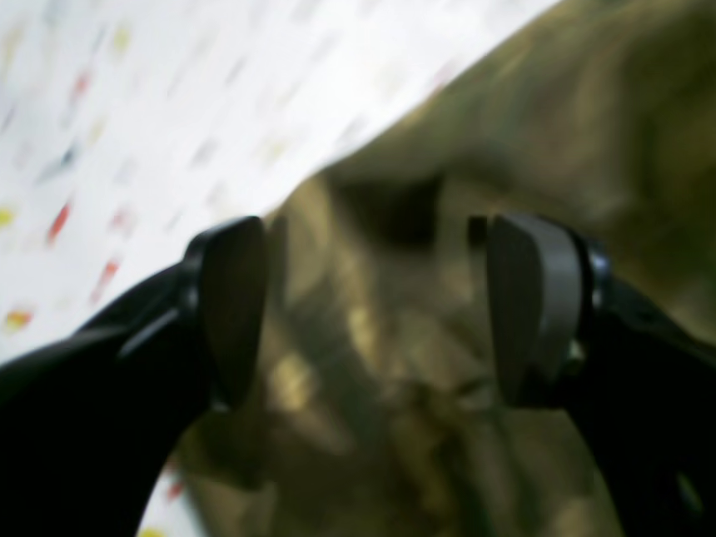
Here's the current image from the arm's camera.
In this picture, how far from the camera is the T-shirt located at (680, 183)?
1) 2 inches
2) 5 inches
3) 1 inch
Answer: 2)
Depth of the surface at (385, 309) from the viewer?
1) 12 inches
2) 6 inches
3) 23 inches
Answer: 2)
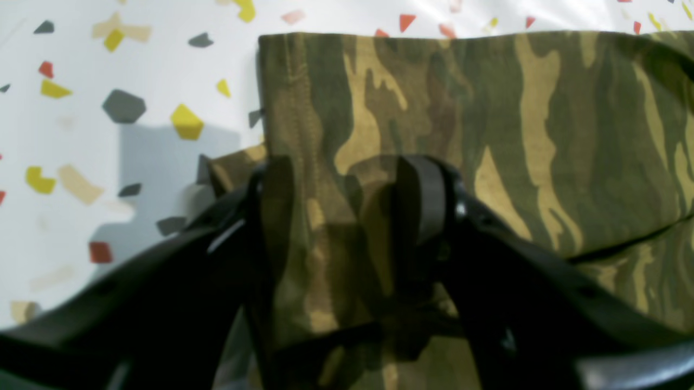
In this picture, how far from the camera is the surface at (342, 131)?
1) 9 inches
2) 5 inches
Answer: 2)
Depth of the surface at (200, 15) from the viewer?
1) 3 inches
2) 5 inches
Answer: 2)
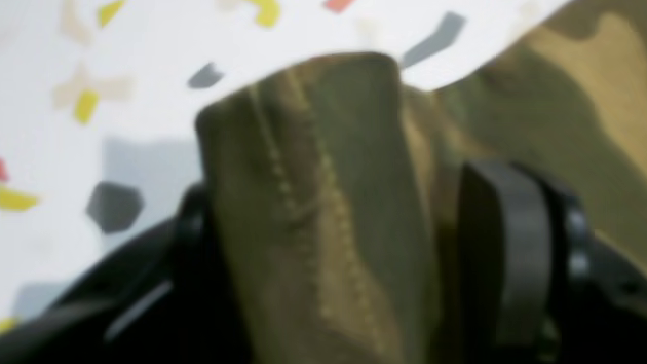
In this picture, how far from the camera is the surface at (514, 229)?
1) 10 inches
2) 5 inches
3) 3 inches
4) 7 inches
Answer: 3)
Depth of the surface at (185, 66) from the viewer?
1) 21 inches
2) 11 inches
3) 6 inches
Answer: 3)
